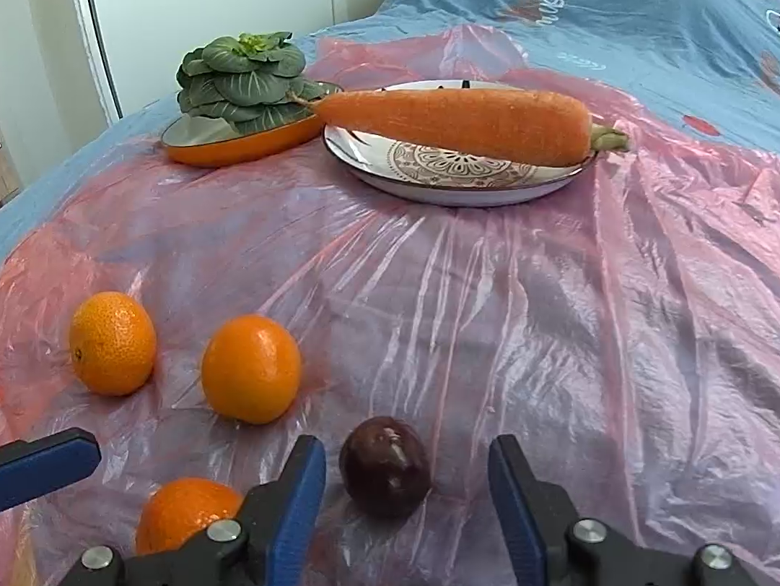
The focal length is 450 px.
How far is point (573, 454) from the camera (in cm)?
12.4
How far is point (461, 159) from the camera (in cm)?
26.4
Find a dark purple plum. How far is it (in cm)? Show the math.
Pixel: (384, 466)
Endpoints: (357, 425), (413, 510)
Span in the image = sqrt((413 - 357)**2 + (510 - 425)**2) = 102 px
Physical span ~ 2.9 cm
Distance from the camera = focal length * physical span / span in the image = 450 * 2.9 / 102 = 12.8 cm
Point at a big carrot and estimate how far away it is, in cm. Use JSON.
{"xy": [456, 123], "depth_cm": 24.9}
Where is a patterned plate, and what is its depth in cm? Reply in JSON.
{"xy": [462, 184], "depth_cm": 24.8}
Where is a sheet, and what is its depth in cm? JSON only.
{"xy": [671, 316], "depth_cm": 15.4}
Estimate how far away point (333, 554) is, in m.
0.117
